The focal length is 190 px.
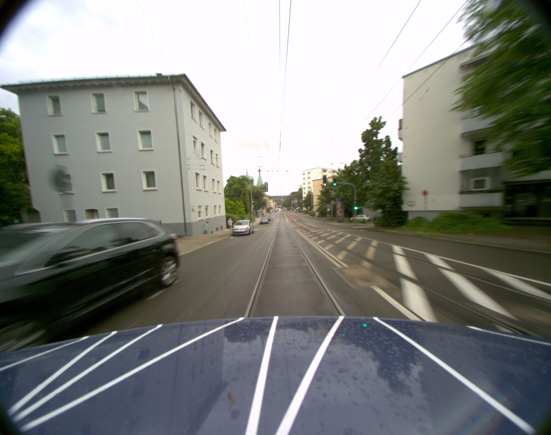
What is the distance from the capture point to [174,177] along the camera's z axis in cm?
1615

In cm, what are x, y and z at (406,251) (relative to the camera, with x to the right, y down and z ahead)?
(548, 133, 812)

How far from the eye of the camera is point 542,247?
7.71 m

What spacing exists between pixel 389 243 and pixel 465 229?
6332 millimetres

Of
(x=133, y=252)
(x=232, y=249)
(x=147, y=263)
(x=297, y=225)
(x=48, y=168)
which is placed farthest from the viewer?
(x=297, y=225)

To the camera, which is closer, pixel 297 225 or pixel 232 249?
pixel 232 249

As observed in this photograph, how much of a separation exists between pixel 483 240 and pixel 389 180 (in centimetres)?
1080

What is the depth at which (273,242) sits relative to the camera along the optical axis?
1240 cm

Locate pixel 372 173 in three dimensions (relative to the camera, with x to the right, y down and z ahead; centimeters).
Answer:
(1232, -594, 2473)

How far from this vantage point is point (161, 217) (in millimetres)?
16512

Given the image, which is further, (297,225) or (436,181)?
(297,225)

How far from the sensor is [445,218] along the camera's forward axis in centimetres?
1410

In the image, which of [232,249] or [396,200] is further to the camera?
[396,200]

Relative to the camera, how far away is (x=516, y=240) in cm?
935

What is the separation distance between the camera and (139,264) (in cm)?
372

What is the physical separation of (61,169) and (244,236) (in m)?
16.3

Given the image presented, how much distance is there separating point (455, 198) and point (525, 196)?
4660 mm

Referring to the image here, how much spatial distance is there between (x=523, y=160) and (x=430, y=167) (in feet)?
34.0

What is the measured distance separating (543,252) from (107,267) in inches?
502

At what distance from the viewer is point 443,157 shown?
16.1m

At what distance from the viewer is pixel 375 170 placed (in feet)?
81.6

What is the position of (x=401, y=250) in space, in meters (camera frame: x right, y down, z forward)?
(5.43, 1.34, 8.39)

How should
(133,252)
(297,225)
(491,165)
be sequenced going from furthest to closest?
1. (297,225)
2. (491,165)
3. (133,252)
